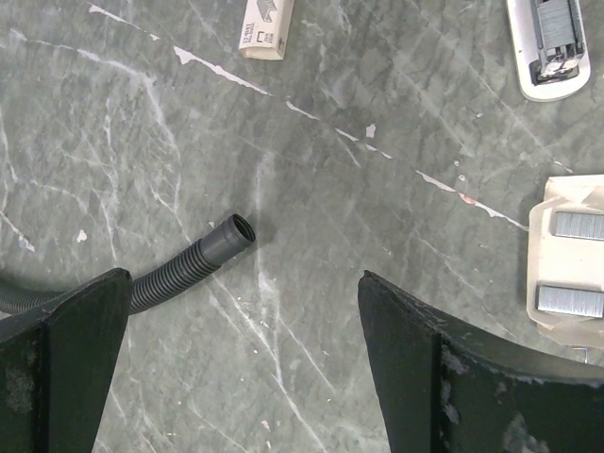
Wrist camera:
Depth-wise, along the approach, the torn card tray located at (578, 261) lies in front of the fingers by 1.4 in.
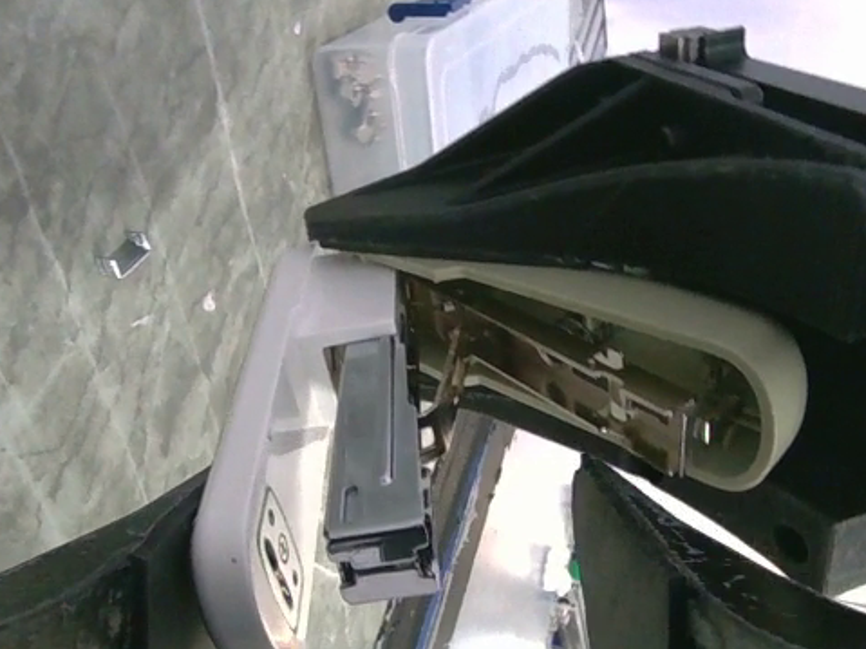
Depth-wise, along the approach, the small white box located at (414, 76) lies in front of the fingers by 6.2 in.
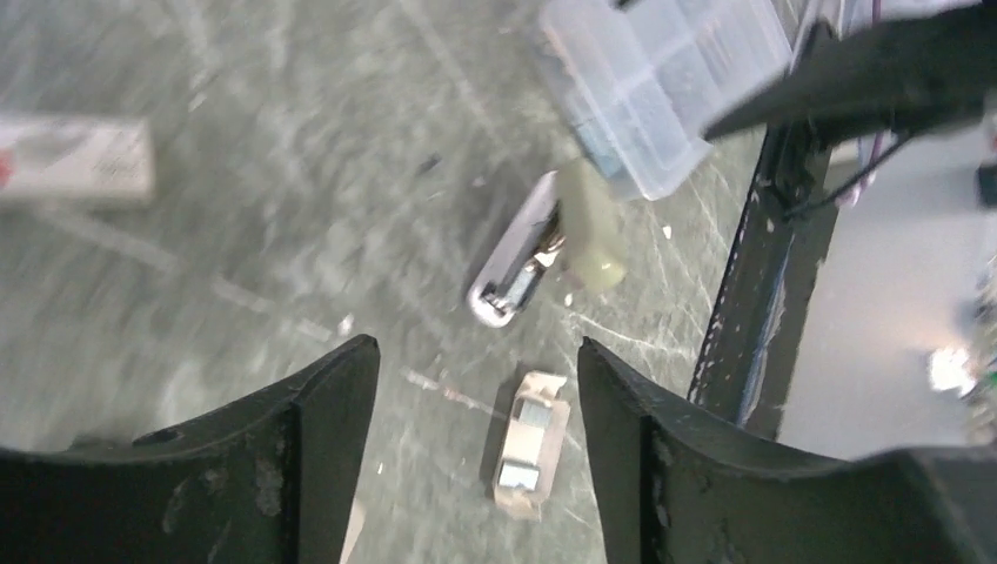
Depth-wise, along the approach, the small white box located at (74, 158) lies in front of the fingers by 2.9 in.
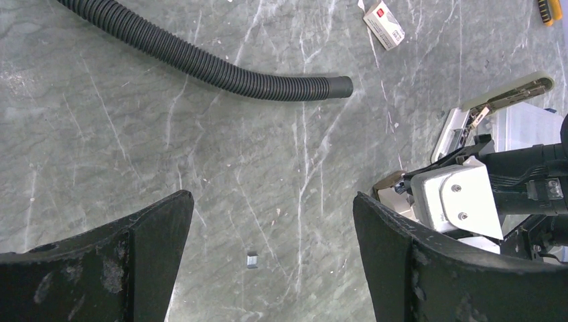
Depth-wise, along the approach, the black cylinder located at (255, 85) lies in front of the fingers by 5.8 in.
